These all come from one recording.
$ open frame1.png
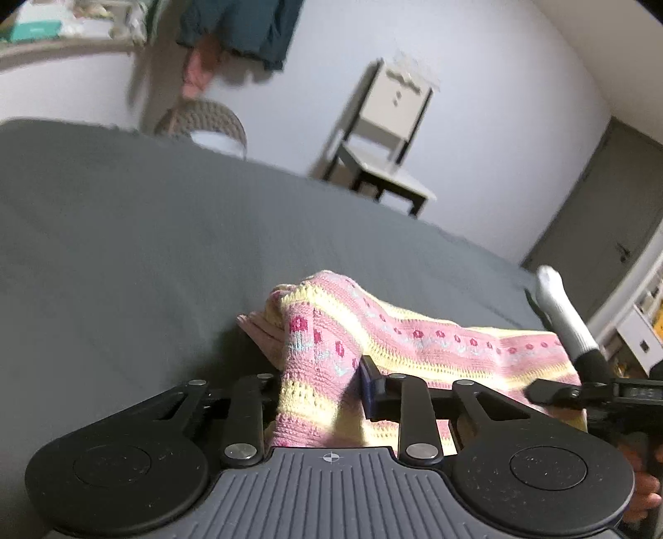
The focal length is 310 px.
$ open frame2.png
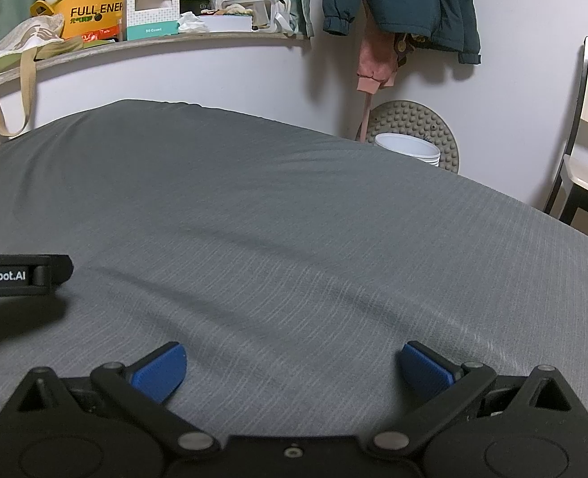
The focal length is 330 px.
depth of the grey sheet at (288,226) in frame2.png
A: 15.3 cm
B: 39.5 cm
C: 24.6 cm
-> C: 24.6 cm
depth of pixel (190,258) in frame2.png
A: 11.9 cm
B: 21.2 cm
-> B: 21.2 cm
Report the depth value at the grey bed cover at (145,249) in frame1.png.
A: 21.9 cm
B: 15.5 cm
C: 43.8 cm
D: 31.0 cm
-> A: 21.9 cm
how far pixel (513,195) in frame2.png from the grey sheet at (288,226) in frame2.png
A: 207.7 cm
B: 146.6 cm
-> B: 146.6 cm
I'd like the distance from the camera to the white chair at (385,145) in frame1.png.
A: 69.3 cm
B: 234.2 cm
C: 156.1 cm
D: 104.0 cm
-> C: 156.1 cm
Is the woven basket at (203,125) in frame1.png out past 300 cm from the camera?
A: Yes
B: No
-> B: No
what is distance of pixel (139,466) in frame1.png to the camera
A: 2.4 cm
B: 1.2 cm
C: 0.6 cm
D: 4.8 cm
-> D: 4.8 cm
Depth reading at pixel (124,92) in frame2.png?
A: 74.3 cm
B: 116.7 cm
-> A: 74.3 cm
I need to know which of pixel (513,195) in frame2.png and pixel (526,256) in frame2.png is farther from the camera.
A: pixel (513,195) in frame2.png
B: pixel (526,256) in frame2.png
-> A: pixel (513,195) in frame2.png
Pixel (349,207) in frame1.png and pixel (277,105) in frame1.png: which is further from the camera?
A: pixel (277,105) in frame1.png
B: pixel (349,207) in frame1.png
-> A: pixel (277,105) in frame1.png
